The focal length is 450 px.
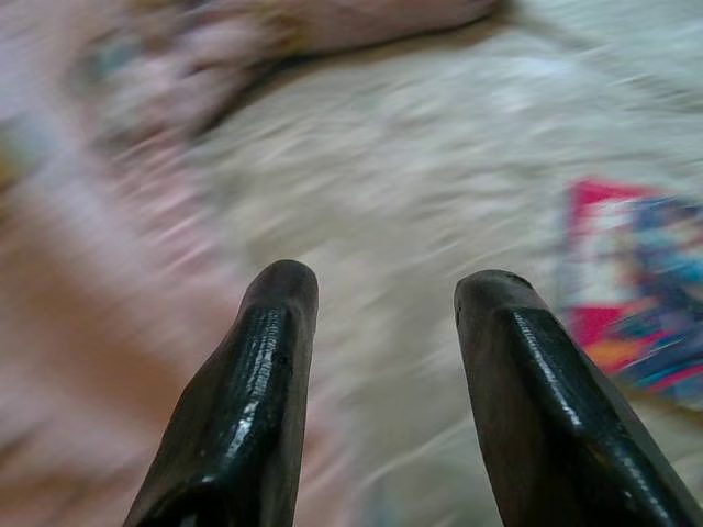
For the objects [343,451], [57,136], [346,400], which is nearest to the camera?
[343,451]

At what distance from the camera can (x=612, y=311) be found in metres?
0.295

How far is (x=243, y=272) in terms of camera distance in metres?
0.319

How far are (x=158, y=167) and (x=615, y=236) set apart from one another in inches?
14.37

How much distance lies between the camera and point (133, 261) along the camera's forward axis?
27.7 cm

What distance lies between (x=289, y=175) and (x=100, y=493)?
0.887 ft

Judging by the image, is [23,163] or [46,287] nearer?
[46,287]

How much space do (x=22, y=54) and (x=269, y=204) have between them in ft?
0.820

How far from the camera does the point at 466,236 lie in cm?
34.5

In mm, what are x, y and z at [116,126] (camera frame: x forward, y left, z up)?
(360, 195, 113)

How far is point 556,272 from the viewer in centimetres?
31.8

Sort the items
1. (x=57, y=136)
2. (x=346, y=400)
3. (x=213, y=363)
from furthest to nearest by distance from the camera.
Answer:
(x=57, y=136) → (x=346, y=400) → (x=213, y=363)

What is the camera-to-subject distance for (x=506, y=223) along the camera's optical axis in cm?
35.1

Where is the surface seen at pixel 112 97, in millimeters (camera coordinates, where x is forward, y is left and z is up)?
(370, 205, 142)

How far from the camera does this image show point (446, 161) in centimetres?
39.9

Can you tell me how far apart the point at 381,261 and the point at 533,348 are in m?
0.267

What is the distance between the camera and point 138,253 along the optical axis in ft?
0.939

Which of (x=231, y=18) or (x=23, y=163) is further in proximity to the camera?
(x=231, y=18)

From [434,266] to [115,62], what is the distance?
0.332 meters

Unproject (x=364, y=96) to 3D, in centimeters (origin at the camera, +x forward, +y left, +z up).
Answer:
(46.3, -1.2, 17.8)

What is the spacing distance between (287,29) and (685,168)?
0.411 metres

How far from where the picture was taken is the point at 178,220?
32.6 centimetres

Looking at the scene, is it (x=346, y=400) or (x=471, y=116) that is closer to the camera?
(x=346, y=400)
